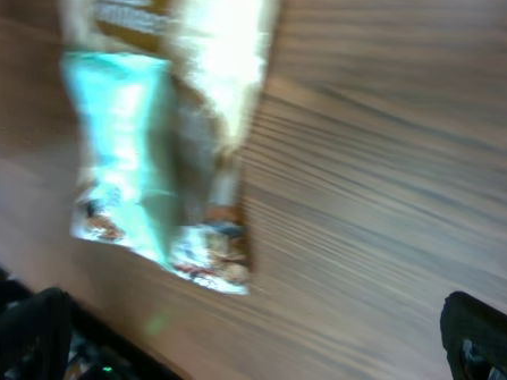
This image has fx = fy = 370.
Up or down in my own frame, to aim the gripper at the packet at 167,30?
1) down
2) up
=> 2)
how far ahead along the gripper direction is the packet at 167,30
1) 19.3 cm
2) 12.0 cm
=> 2)
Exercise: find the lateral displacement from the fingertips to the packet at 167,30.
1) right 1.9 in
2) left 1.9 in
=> 2)
